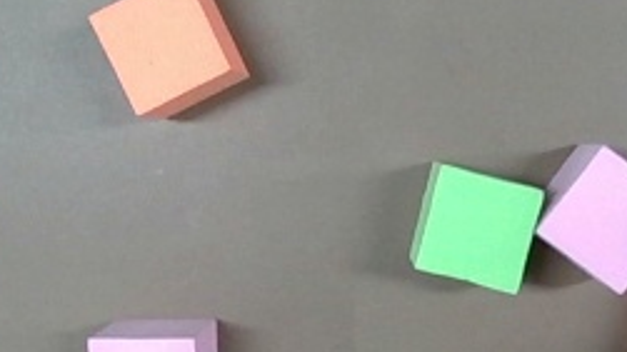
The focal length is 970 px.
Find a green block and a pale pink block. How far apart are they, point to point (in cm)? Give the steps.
Green block: at (475, 220), depth: about 53.9 cm
Pale pink block: at (608, 220), depth: about 53.3 cm
Offset in the image plane: about 7.2 cm
Depth offset = 53.9 - 53.3 = 0.6 cm
Straight-line distance = sqrt(offset in the image plane^2 + depth offset^2) = sqrt(7.2^2 + 0.6^2) = 7.2 cm
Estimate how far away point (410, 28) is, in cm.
58.1
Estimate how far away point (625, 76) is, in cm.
58.1
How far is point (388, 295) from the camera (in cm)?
60.9
